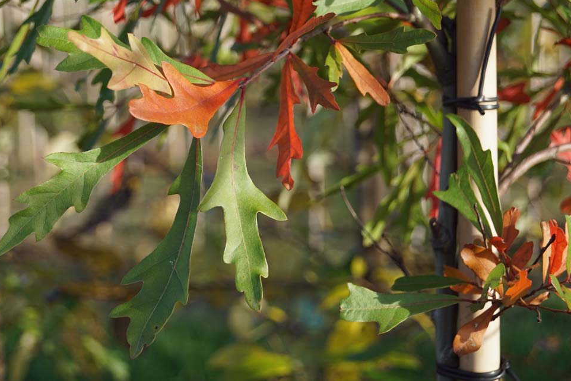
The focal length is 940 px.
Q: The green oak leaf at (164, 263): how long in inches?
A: 4.6
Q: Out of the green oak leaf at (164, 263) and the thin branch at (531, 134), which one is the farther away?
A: thin branch
